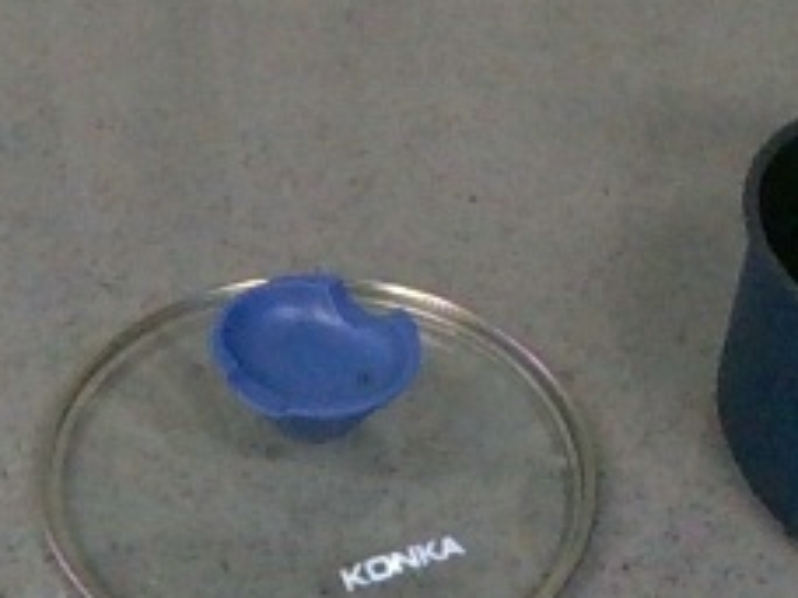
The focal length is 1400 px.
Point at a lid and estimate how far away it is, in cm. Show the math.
Position in the image: (320, 487)
Endpoints: (43, 486), (593, 486)
Span in the image = 593 - 43 = 550 px
Real span ≈ 16.6 cm
Depth = focal length * real span / span in the image = 1400 * 16.6 / 550 = 42.3 cm
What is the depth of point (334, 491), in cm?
42.2
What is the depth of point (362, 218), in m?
0.548
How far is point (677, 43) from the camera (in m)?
0.680
